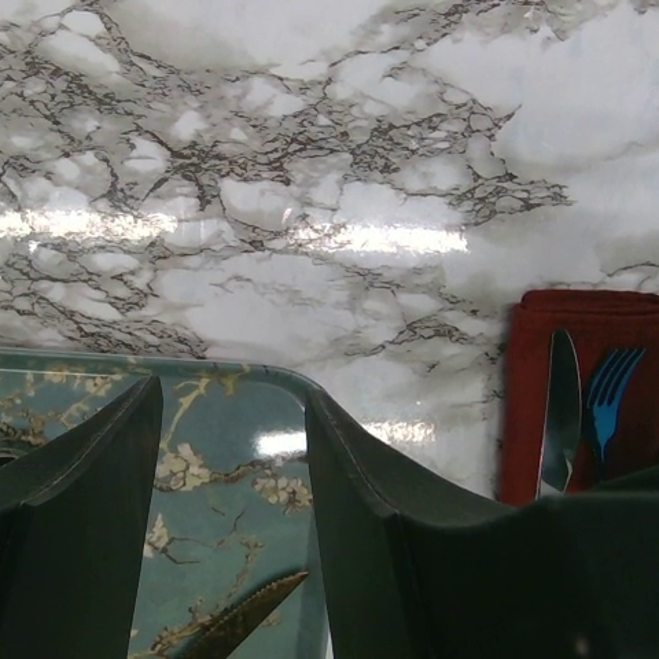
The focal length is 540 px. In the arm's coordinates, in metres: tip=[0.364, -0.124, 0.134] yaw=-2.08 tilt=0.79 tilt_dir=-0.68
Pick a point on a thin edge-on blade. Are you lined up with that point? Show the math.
Thin edge-on blade: at (231, 628)
Spot straight below the gripper: (199, 350)
Offset right in the picture ≈ 0.014 m
Offset up in the picture ≈ -0.146 m
Picture right, in the arm's axes = (cos(yaw), sin(yaw)) = (cos(-2.08), sin(-2.08)) = (-0.487, -0.873)
Picture up, in the arm's axes = (-sin(yaw), cos(yaw)) = (0.873, -0.487)
Move = offset right × picture right + offset up × picture up = 0.014 × (-0.487, -0.873) + (-0.146) × (0.873, -0.487) = (-0.134, 0.059) m
Goal = tip + move = (0.364, -0.124) + (-0.134, 0.059) = (0.230, -0.065) m
Distance to move = √((-0.134)² + 0.059²) = 0.146 m
Lined up (within 0.02 m)? 0.146 ≥ 0.02, so no
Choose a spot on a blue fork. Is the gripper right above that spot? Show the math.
Blue fork: at (610, 380)
Spot straight below the gripper: (199, 350)
Offset right in the picture ≈ 0.209 m
Offset up in the picture ≈ -0.017 m
Picture right, in the arm's axes = (cos(yaw), sin(yaw)) = (cos(-2.08), sin(-2.08)) = (-0.487, -0.873)
Picture up, in the arm's axes = (-sin(yaw), cos(yaw)) = (0.873, -0.487)
Move = offset right × picture right + offset up × picture up = 0.209 × (-0.487, -0.873) + (-0.017) × (0.873, -0.487) = (-0.117, -0.174) m
Goal = tip + move = (0.364, -0.124) + (-0.117, -0.174) = (0.247, -0.298) m
Distance to move = √((-0.117)² + (-0.174)²) = 0.210 m
Lined up (within 0.02 m)? 0.210 ≥ 0.02, so no
